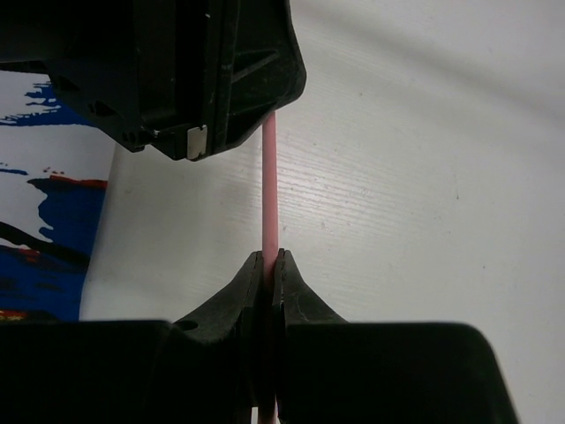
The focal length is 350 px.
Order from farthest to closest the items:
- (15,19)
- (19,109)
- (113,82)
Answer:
(19,109), (113,82), (15,19)

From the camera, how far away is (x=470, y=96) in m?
0.33

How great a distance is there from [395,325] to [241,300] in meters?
0.06

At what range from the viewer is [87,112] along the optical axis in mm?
108

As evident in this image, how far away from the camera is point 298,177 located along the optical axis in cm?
27.7

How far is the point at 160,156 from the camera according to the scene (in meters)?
0.25

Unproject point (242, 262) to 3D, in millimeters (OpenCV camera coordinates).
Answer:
(-31, 35, 257)

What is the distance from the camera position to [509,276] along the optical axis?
12.16 inches

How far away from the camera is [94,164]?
22.5 centimetres

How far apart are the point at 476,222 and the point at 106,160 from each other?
30.3cm

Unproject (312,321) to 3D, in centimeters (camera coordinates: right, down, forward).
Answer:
(0.6, 2.3, 7.7)

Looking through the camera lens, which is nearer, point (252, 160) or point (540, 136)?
point (252, 160)

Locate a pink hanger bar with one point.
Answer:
(271, 194)

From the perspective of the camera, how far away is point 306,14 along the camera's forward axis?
0.986ft

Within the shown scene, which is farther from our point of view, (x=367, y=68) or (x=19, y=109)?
(x=367, y=68)

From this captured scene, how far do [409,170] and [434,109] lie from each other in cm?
6.7

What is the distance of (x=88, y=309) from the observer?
0.23 m

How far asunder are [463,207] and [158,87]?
29.5 cm
